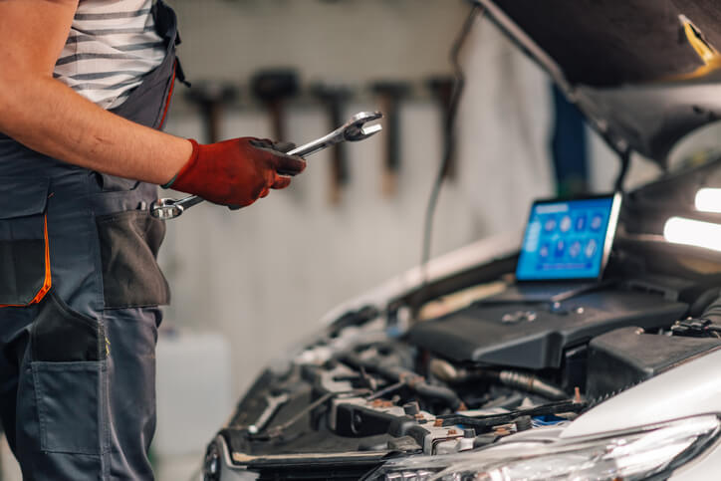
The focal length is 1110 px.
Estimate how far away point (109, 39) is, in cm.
144.7
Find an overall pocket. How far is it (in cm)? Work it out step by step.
Position in the image: (70, 378)
Edges: (54, 293), (78, 452)
Size in pixels = √((78 - 54)² + (452 - 293)²) = 161 px
True size ≈ 20.1 cm
Depth = focal length · true size / size in pixels = 1110 · 20.1 / 161 = 138.6 cm
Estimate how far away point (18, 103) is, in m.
1.30
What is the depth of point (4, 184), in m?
1.40
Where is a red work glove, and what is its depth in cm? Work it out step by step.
Position in the image: (236, 171)
Edges: (163, 185), (305, 163)
Size in pixels = √((305 - 163)² + (185 - 163)²) = 144 px
True size ≈ 18.4 cm
Depth = focal length · true size / size in pixels = 1110 · 18.4 / 144 = 141.8 cm
